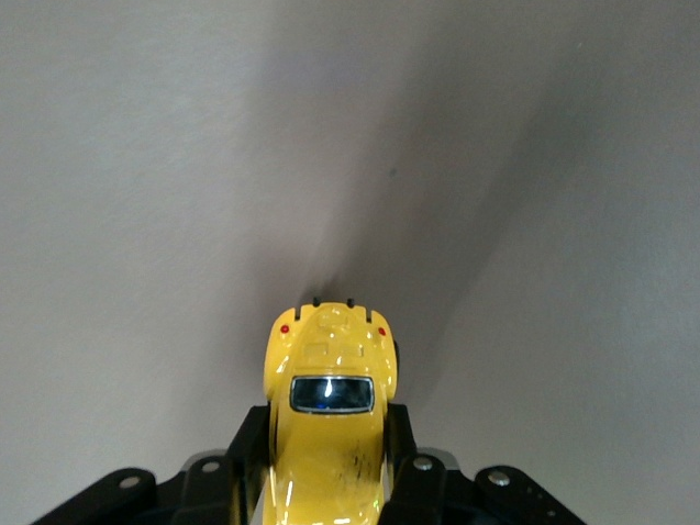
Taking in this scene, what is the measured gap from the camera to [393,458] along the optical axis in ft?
0.406

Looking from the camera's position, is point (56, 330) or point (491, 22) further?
point (56, 330)

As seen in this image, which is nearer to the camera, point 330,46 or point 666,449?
point 330,46

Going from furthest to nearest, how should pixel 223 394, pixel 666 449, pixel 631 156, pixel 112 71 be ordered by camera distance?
pixel 666 449
pixel 223 394
pixel 631 156
pixel 112 71

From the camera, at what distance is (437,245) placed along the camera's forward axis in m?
0.170

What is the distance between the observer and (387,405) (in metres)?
0.152

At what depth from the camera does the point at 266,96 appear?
146 mm

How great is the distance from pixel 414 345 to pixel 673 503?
19.0 centimetres

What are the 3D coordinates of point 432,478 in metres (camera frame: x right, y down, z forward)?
(0.021, 0.056, 0.109)

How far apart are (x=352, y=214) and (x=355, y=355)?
0.054 metres

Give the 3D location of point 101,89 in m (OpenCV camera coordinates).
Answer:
(-0.082, -0.057, 0.141)

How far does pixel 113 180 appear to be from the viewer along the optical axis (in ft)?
0.497

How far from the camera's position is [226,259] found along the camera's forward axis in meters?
0.165

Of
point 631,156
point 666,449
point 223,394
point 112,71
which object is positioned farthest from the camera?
point 666,449

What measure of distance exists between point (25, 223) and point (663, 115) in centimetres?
23.9

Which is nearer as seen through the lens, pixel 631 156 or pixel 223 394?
pixel 631 156

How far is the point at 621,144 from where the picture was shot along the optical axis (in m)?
0.161

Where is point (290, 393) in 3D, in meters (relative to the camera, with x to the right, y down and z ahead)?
(-0.019, 0.042, 0.136)

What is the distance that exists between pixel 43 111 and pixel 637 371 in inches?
10.53

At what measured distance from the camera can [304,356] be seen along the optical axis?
13.8 cm

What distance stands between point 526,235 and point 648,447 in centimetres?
14.5

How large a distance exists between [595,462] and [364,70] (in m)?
0.224

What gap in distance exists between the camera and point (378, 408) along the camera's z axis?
0.138 meters
